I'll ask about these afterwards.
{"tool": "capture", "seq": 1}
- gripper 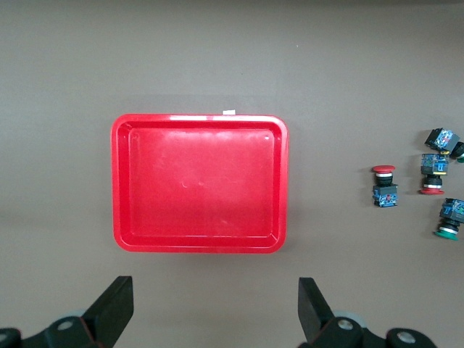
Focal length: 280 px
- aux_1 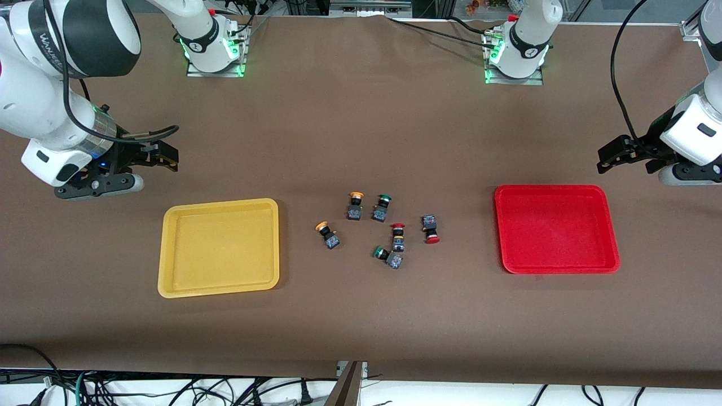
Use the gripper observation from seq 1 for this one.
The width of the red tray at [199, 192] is 329 mm.
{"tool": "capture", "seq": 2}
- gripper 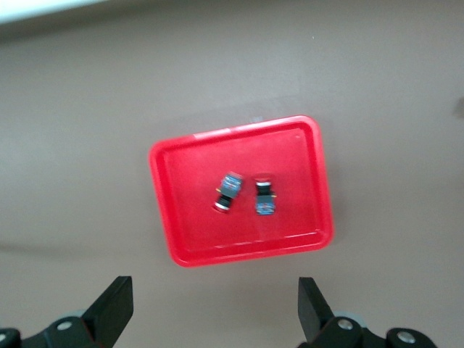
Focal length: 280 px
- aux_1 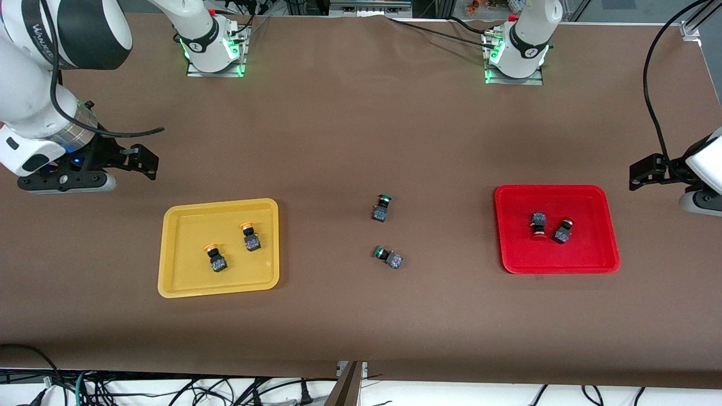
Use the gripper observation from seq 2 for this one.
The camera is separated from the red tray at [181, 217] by 587 mm.
